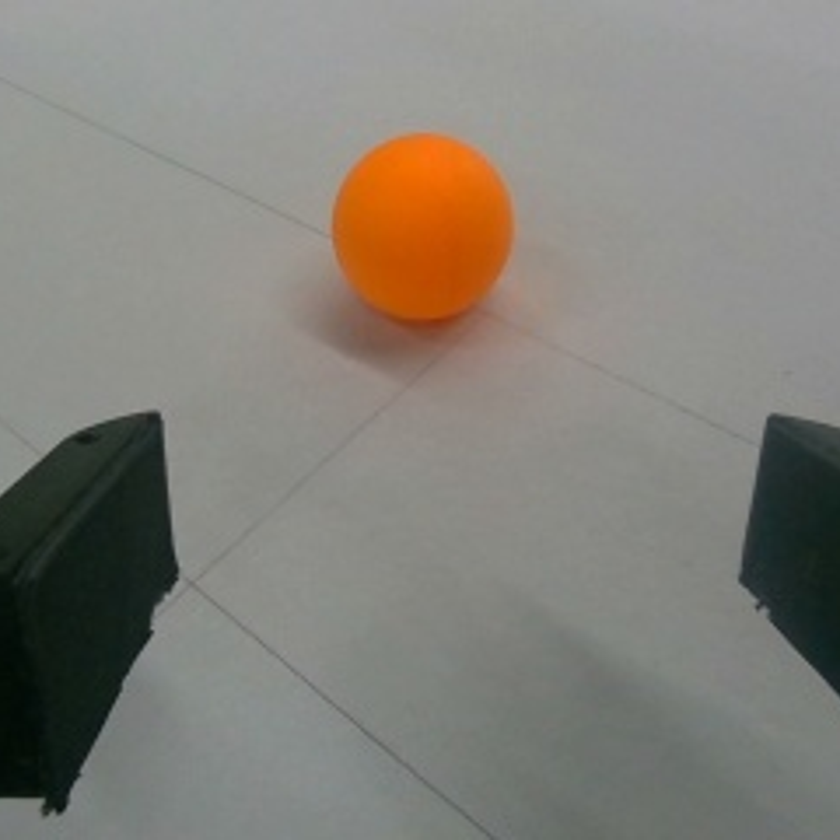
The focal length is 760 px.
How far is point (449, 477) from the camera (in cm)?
15.1
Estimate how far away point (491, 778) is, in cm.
11.3
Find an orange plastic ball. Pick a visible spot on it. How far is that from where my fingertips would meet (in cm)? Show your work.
Where the fingertips would meet: pixel (447, 463), depth: about 11.2 cm
Orange plastic ball: pixel (421, 215), depth: about 15.3 cm
Ahead = object depth - fingertip depth = 15.3 - 11.2 = 4.1 cm
Right of the fingertips: about -0.2 cm
Down from the fingertips: about -4.7 cm
Distance = sqrt(ahead^2 + right^2 + down^2) = sqrt(4.1^2 + (-0.2)^2 + (-4.7)^2) = 6.2 cm
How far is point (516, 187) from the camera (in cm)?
21.7
